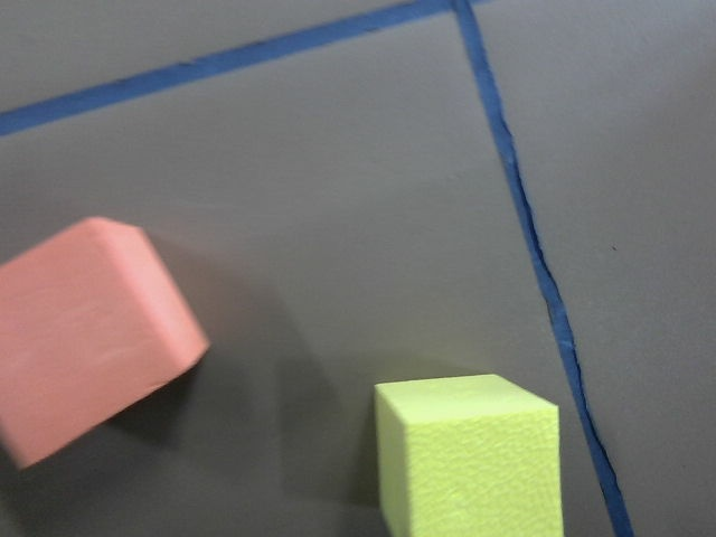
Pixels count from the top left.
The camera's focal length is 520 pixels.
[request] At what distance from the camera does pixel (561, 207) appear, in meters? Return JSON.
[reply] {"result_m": 0.258}
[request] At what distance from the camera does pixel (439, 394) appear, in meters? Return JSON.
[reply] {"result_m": 0.222}
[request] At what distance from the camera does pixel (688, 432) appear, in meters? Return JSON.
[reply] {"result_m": 0.271}
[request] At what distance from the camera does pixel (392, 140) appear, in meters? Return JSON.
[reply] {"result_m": 0.245}
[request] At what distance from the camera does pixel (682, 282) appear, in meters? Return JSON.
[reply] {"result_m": 0.269}
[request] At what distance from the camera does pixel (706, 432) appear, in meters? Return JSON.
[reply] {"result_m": 0.273}
